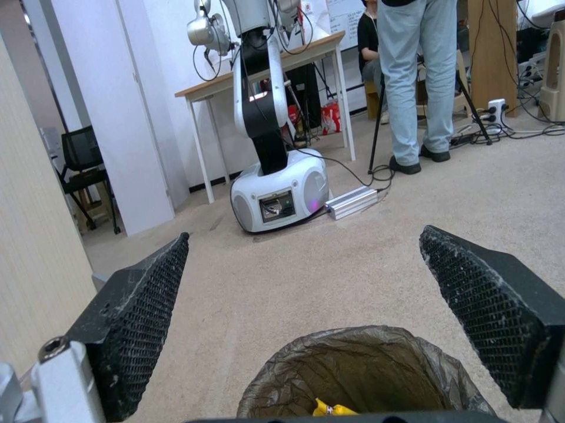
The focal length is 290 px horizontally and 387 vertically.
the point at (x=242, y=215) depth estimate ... 145.4 centimeters
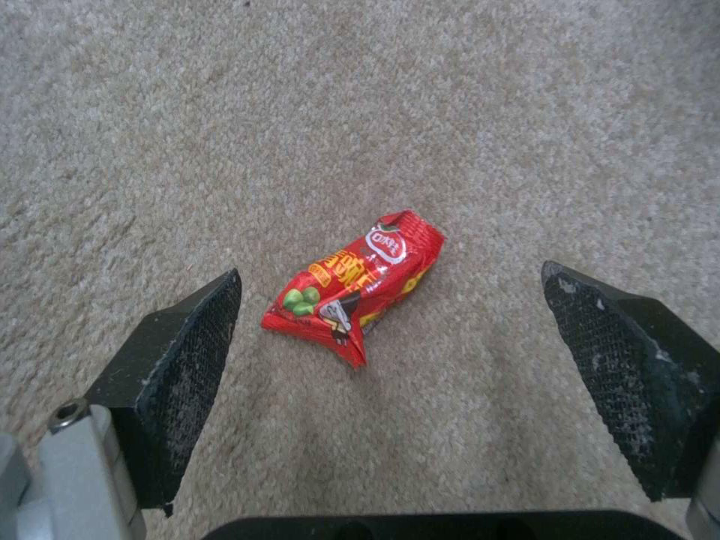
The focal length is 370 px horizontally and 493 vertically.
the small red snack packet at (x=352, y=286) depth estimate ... 15.6 centimeters
